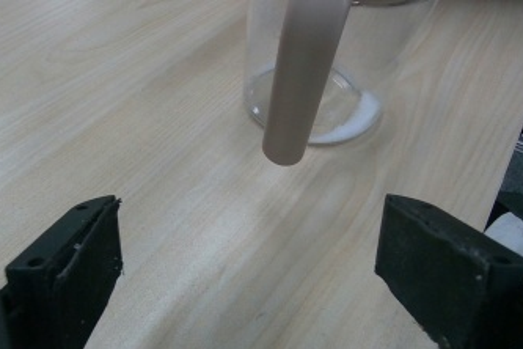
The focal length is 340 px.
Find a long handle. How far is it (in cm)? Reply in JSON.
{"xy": [314, 22], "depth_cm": 10.2}
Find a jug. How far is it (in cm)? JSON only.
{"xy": [314, 93], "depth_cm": 11.9}
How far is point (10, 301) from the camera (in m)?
0.064
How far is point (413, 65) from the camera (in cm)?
22.5
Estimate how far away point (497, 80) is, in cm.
21.8
